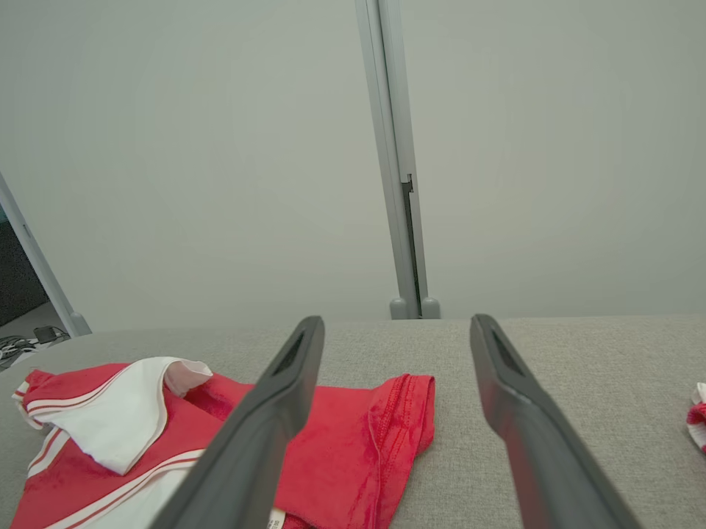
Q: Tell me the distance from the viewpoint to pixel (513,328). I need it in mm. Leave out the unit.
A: 391
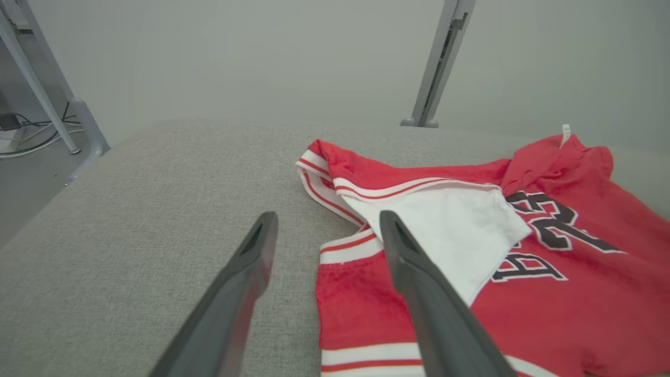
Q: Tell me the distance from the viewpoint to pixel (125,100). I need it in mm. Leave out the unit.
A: 696
